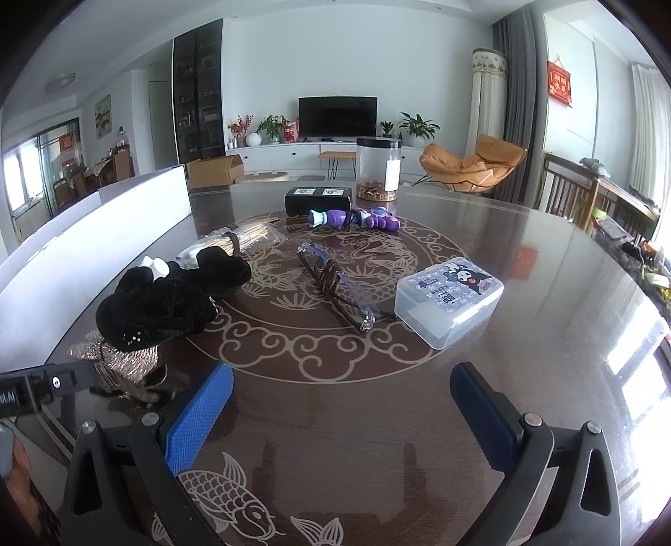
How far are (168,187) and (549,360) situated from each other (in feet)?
1.891

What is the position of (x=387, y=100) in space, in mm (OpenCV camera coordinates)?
(531, -2081, 2270)

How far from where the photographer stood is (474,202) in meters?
0.511

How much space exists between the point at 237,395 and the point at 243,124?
337.4 cm

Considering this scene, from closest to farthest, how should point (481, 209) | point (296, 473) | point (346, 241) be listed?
point (296, 473)
point (346, 241)
point (481, 209)

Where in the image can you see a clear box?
[449,300]

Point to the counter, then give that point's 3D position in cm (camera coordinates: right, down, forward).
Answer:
(524, 261), at (27.1, -4.1, 30.7)

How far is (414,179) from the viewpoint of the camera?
8.503ft

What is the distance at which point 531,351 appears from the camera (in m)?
0.179

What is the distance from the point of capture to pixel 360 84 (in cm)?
220.2

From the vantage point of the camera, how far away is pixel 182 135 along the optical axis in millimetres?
2577

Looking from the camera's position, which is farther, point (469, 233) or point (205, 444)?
point (469, 233)

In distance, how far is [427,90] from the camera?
2.118 m

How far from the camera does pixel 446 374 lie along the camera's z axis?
169 millimetres

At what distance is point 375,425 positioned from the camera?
0.461 ft

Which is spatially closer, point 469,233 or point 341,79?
point 469,233

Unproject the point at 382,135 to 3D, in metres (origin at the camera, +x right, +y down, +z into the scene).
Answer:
(0.484, -1.719, 2.523)

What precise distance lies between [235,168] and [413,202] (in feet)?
9.101

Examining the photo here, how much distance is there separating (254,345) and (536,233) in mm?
523

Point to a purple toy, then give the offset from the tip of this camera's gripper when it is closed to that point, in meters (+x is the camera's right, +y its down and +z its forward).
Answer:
(357,219), offset (0.023, -0.133, 0.220)
